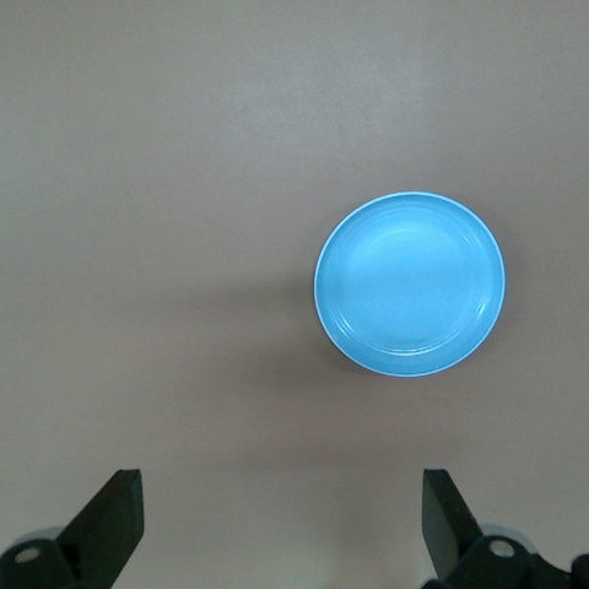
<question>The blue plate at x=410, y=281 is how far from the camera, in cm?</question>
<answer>51.3cm</answer>
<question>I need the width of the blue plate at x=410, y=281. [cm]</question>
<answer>19.6cm</answer>
